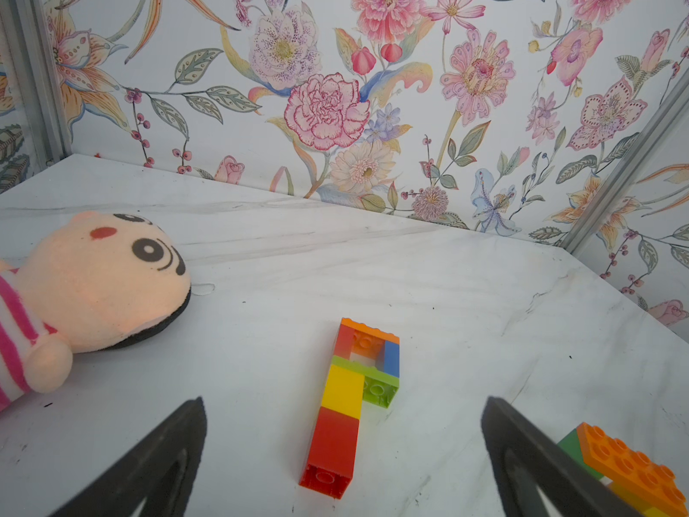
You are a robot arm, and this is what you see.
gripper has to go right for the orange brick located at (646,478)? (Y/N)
Y.

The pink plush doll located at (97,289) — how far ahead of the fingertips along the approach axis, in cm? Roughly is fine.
Approx. 10 centimeters.

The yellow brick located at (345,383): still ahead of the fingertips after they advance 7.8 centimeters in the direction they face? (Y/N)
Y.

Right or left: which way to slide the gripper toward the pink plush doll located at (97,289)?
I'm going with left.

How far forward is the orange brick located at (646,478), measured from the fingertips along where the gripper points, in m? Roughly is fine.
Around 0.06 meters to go.

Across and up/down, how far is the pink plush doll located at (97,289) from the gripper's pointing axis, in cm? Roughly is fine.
The gripper should go 17 centimeters left and 2 centimeters down.

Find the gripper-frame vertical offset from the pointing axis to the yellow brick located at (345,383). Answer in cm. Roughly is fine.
For the arm to point straight at the yellow brick located at (345,383), its up/down shift in the gripper's frame is 11 centimeters down.

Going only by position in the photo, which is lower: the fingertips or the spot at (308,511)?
In the photo, the spot at (308,511) appears lower than the fingertips.

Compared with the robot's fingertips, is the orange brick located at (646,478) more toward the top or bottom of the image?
The orange brick located at (646,478) is nearer the bottom of the image than the robot's fingertips.

